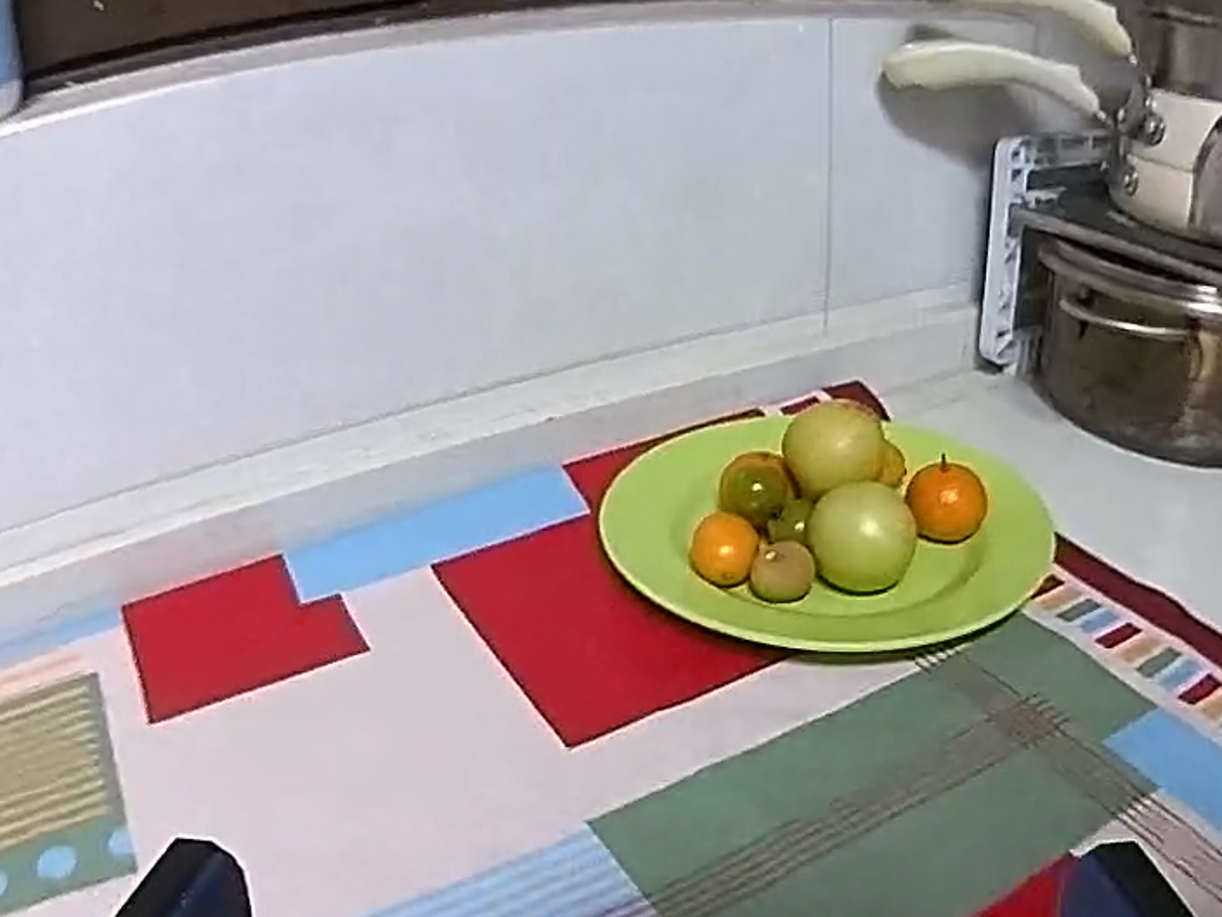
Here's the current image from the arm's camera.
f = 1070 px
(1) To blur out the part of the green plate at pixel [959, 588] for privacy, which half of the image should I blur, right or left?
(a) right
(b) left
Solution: a
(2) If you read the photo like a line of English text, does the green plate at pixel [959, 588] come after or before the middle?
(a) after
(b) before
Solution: a
